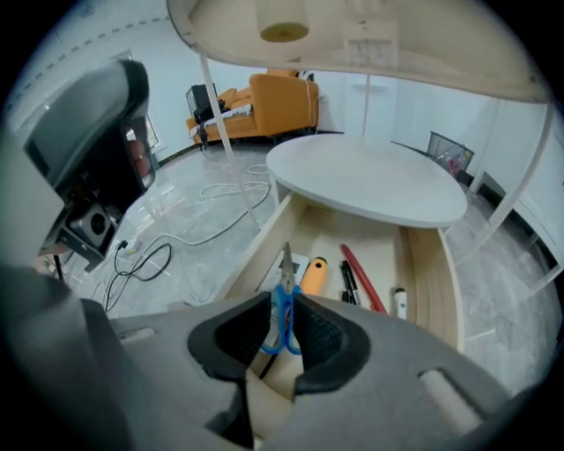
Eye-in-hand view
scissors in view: Yes.
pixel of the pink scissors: Not in this picture.
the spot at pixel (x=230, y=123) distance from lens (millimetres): 874
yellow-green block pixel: Not found.
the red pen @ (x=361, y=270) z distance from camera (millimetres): 173
